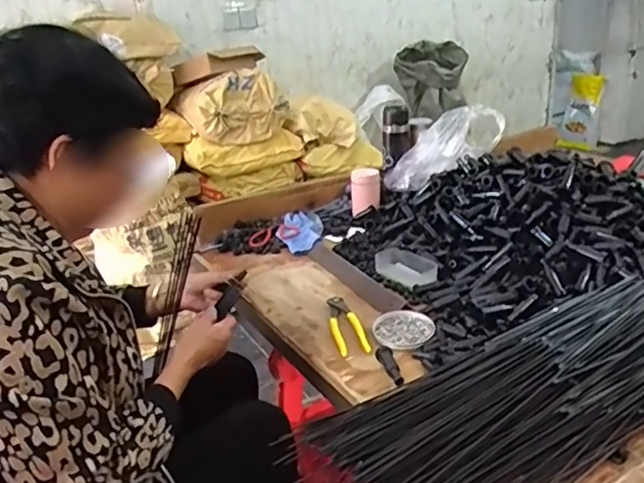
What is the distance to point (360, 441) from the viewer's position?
2.070ft

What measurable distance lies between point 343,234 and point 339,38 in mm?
1812

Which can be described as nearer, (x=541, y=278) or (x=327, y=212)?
(x=541, y=278)

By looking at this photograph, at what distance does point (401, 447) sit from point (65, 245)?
18.02 inches

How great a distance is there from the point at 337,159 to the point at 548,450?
1887 millimetres

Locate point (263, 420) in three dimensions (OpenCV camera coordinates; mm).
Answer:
(-100, 307, 983)

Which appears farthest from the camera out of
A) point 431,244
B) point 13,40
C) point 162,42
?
point 162,42

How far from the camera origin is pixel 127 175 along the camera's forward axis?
0.749 metres

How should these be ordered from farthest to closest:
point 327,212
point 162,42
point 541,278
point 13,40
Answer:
1. point 162,42
2. point 327,212
3. point 541,278
4. point 13,40

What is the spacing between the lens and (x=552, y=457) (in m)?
0.589

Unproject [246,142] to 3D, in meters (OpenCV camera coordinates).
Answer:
(-0.290, -0.384, 2.222)

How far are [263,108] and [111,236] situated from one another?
28.84 inches

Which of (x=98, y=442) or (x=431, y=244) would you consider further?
(x=431, y=244)

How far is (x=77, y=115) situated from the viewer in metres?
0.729

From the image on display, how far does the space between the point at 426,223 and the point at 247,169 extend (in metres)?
1.287

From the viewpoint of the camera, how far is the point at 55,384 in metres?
0.591

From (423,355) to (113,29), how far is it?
6.560 feet

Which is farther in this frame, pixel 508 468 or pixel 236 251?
pixel 236 251

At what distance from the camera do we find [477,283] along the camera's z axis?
3.009ft

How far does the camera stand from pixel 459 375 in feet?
2.340

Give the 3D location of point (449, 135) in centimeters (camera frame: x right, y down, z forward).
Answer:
(27.6, -22.8, 124.6)

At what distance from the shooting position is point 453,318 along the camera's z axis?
0.858m

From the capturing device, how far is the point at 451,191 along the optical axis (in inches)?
43.92
